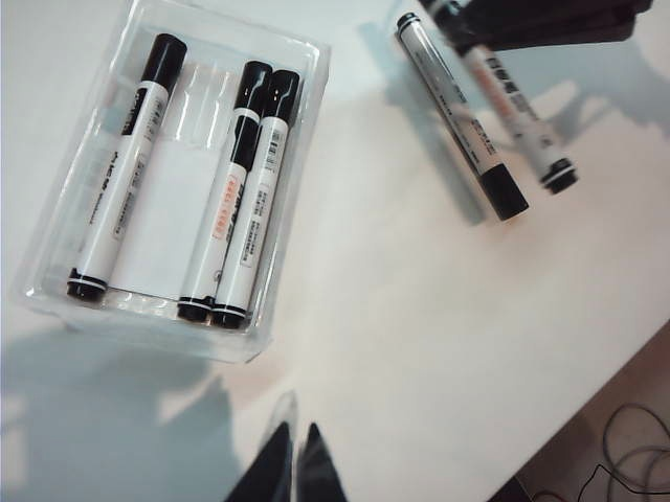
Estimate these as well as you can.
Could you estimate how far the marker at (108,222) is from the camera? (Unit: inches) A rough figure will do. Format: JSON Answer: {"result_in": 8}
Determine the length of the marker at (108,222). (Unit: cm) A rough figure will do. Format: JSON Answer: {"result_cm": 14}
